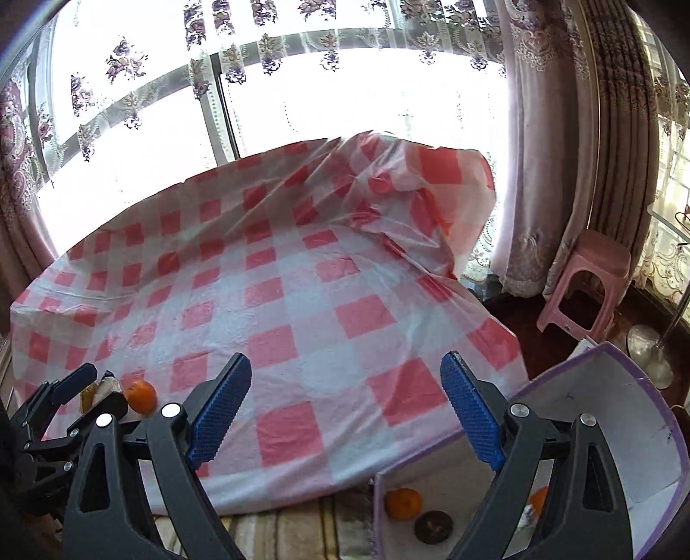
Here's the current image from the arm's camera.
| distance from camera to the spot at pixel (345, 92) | 22.8 inches |
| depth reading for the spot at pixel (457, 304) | 11.4 inches |
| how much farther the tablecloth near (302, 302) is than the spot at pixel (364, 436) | 5.9 inches |
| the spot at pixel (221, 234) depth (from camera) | 21.1 inches |
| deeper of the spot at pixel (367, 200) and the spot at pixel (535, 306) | the spot at pixel (535, 306) |
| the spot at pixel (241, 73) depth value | 18.7 inches |
